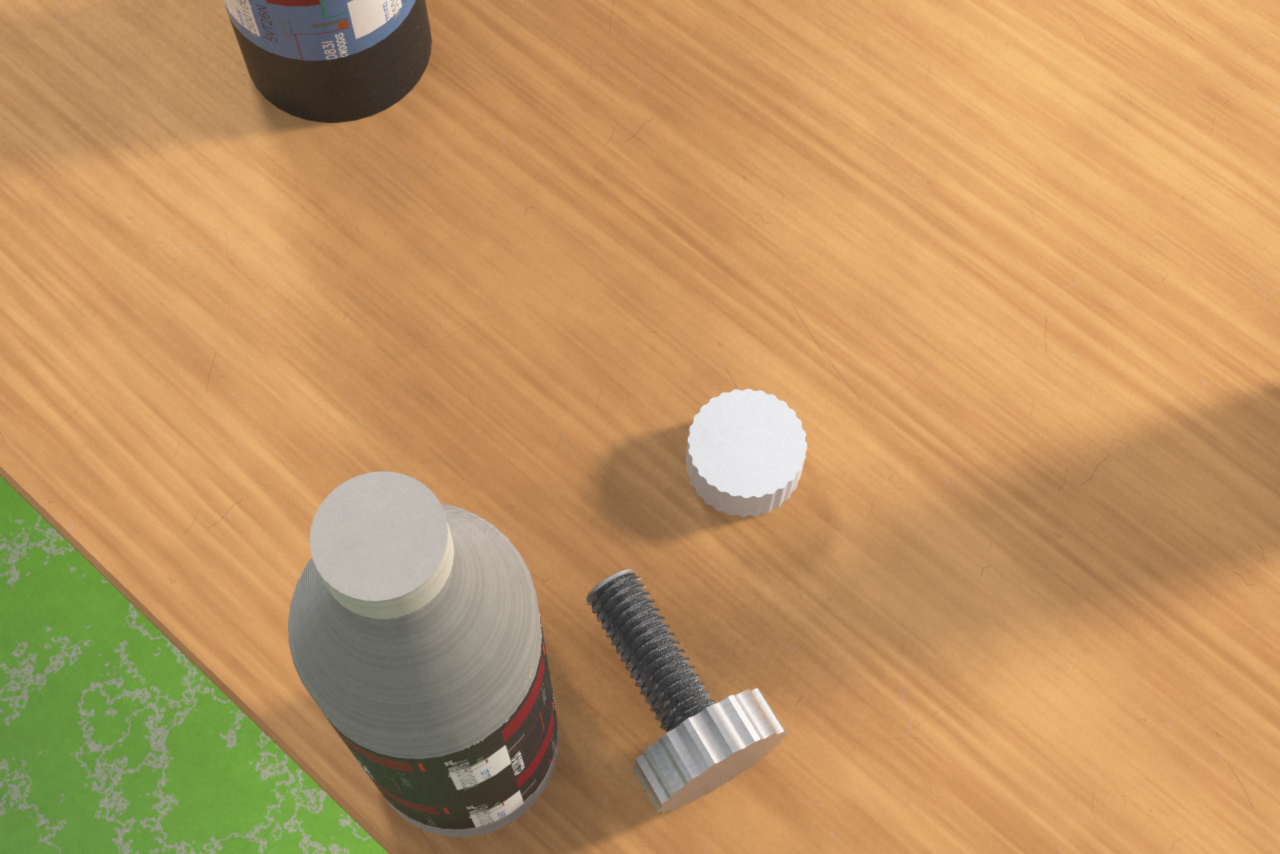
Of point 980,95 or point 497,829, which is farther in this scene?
point 980,95

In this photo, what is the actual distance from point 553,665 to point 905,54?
29.2 cm

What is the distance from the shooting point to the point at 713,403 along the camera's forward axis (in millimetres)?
550

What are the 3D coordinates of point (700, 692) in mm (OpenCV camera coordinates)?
(19, 85, 498)

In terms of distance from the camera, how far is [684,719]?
49.1cm

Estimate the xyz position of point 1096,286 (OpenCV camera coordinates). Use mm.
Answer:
(174, -54, 593)

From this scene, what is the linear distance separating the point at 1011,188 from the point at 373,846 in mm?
834

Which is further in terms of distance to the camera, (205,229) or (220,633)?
(205,229)

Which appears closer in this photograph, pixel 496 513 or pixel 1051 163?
pixel 496 513

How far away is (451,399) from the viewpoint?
0.571 m

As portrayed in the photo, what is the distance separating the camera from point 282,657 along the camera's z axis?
0.530 m

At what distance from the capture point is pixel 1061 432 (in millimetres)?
568

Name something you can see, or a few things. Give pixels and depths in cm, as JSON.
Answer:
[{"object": "bolt", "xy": [680, 702], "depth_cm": 49.4}]

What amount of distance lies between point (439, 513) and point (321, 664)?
0.199 ft

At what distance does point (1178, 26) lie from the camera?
64.4 centimetres

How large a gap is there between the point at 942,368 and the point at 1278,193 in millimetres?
158

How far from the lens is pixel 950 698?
20.74 inches

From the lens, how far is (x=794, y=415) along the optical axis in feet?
1.801
